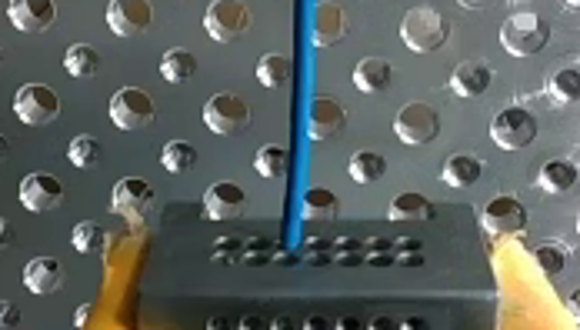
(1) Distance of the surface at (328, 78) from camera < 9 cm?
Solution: Nope
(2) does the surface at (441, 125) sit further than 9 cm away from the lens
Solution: Yep
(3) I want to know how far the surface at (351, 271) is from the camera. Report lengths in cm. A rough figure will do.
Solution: Around 12 cm.
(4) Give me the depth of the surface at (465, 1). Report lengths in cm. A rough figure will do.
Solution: It's roughly 20 cm from the lens.
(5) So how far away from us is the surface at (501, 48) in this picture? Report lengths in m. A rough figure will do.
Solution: Approximately 0.20 m.
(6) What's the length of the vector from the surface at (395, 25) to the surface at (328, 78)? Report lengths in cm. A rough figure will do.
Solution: They're about 2 cm apart.
